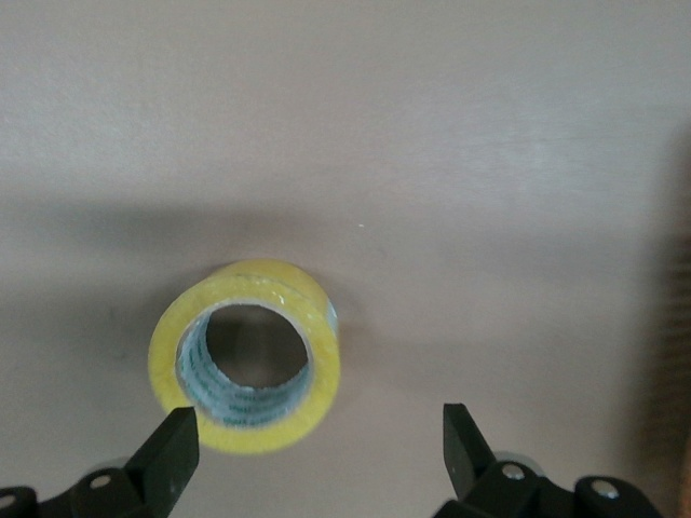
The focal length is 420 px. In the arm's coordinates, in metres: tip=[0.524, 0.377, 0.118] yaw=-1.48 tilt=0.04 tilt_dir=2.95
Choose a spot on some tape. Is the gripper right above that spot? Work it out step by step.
Tape: at (241, 420)
Going straight down, the gripper lands at: (329, 346)
Error right in the picture ≈ -0.055 m
Error up in the picture ≈ -0.050 m
Picture right, in the arm's axes = (cos(yaw), sin(yaw)) = (cos(-1.48), sin(-1.48)) = (0.091, -0.996)
Picture up, in the arm's axes = (-sin(yaw), cos(yaw)) = (0.996, 0.091)
Move = error right × picture right + error up × picture up = -0.055 × (0.091, -0.996) + (-0.050) × (0.996, 0.091) = (-0.055, 0.050) m
Target = tip + move = (0.524, 0.377) + (-0.055, 0.050) = (0.469, 0.427) m
Length of the move = √((-0.055)² + 0.050²) = 0.074 m
Lined up (within 0.02 m)? 0.074 ≥ 0.02, so no
